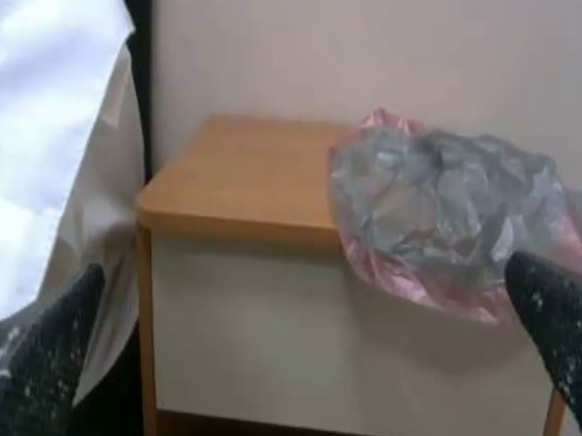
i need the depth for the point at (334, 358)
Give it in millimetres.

478 mm

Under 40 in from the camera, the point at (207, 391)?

yes

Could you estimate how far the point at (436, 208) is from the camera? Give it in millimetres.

418 mm

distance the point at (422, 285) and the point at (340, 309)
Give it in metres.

0.080 m

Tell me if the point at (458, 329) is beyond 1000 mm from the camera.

no

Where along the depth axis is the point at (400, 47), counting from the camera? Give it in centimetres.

71.2 cm

